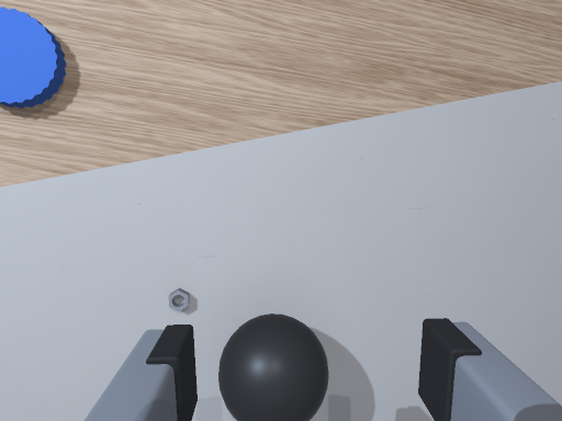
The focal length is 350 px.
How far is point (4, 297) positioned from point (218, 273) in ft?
0.459

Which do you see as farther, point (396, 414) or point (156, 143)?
point (396, 414)

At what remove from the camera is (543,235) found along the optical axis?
0.929 feet

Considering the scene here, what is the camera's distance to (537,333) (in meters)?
0.287

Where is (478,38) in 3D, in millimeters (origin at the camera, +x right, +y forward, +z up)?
(152, 268, 132)

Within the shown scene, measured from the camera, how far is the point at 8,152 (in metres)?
0.227

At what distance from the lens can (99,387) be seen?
241 millimetres

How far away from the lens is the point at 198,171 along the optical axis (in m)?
0.243

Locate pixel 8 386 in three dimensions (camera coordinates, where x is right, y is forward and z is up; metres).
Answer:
(-0.182, 0.233, -0.118)

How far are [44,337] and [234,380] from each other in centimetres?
13.9

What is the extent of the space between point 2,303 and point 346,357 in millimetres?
241

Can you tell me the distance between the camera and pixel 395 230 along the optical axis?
0.871ft

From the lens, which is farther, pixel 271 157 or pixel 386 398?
pixel 386 398

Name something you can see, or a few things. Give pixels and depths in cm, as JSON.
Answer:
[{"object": "cap", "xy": [27, 60], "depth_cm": 21.5}, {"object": "ball", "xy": [273, 371], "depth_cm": 19.0}, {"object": "nut", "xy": [175, 304], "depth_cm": 24.2}]

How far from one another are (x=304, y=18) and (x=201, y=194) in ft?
0.479

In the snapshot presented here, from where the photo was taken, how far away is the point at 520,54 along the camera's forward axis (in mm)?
274

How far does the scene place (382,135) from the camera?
0.260 metres
